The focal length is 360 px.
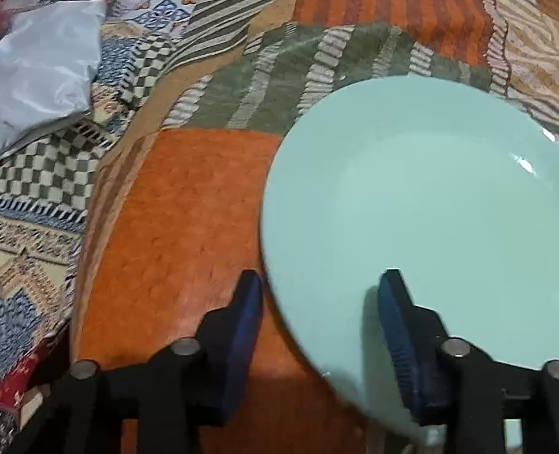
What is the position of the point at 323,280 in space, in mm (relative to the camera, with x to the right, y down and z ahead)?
(15, 18, 119)

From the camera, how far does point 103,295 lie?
0.129 meters

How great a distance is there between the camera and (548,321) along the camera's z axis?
115 mm

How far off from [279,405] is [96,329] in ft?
0.246

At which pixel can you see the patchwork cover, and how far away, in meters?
[183,222], 0.139 meters

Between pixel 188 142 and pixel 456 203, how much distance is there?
0.127 meters

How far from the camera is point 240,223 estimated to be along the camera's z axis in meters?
0.139

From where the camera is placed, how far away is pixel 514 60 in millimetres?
222

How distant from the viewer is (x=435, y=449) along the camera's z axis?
0.317 ft

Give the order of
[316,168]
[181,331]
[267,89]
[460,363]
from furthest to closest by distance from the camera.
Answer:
1. [267,89]
2. [316,168]
3. [181,331]
4. [460,363]

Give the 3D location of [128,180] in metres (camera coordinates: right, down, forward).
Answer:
(-0.074, -0.021, 0.162)

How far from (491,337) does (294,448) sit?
82 millimetres

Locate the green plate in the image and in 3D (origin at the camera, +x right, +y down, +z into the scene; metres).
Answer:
[443,222], at (0.069, -0.001, 0.138)

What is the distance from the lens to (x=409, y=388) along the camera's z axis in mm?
72

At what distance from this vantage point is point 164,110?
19.0 cm

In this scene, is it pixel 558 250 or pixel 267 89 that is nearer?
pixel 558 250

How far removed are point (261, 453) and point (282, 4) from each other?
297 mm

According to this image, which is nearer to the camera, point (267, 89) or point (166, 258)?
point (166, 258)

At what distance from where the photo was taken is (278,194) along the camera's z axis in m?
0.131
